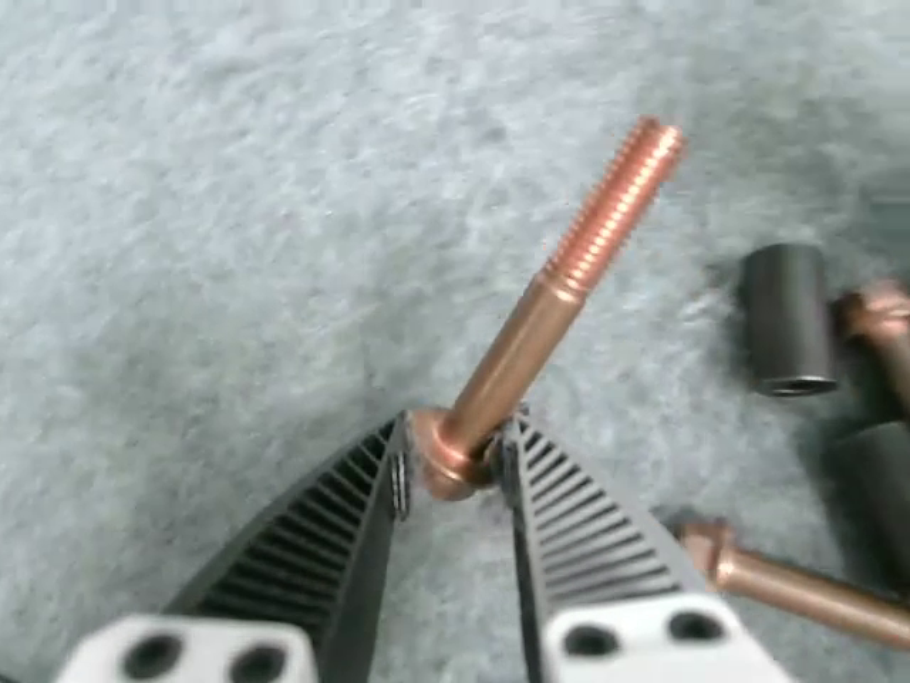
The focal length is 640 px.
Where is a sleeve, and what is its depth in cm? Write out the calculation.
Location: (787, 322)
Edge pixels: (775, 244), (795, 396)
Size in the image = sqrt((795 - 775)**2 + (396 - 244)**2) = 153 px
Real size ~ 3.6 cm
Depth = focal length * real size / size in the image = 640 * 3.6 / 153 = 15.1 cm
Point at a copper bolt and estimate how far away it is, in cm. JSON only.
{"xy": [570, 271], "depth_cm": 11.4}
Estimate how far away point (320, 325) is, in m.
0.189
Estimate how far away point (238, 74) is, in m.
0.233
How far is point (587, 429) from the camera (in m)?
0.161
